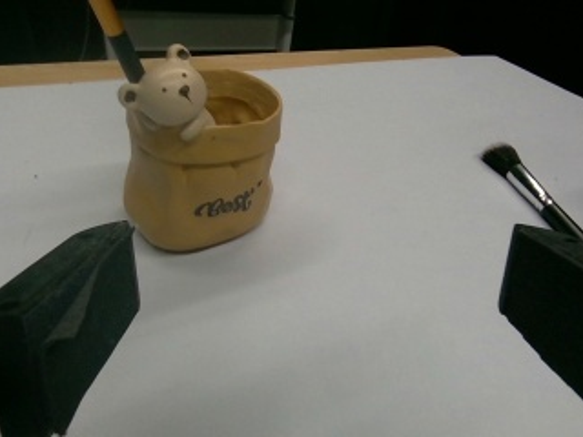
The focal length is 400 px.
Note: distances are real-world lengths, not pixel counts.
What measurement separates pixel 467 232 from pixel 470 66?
15.44 inches

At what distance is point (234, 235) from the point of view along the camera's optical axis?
0.745 ft

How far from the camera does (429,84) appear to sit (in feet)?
1.57

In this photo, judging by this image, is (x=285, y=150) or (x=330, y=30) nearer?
(x=285, y=150)

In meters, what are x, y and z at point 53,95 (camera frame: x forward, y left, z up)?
(0.320, 0.197, 0.102)

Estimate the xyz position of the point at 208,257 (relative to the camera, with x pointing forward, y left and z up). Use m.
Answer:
(0.220, 0.046, -0.022)

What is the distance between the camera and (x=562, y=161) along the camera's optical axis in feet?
1.25

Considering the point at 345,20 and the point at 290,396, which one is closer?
the point at 290,396

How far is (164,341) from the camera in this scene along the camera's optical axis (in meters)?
0.18

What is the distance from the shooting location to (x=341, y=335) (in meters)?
0.20

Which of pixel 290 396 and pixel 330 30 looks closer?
pixel 290 396

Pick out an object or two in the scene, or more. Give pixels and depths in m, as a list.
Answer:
- tan sack-shaped pot [203,164]: 0.183 m
- black makeup brush [536,195]: 0.305 m

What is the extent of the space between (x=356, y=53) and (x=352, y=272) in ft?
1.50

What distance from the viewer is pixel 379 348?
0.20 metres

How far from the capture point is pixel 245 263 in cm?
22.1

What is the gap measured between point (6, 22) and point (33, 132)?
1.35 metres

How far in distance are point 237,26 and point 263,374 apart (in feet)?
5.77

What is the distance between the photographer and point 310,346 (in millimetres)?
189
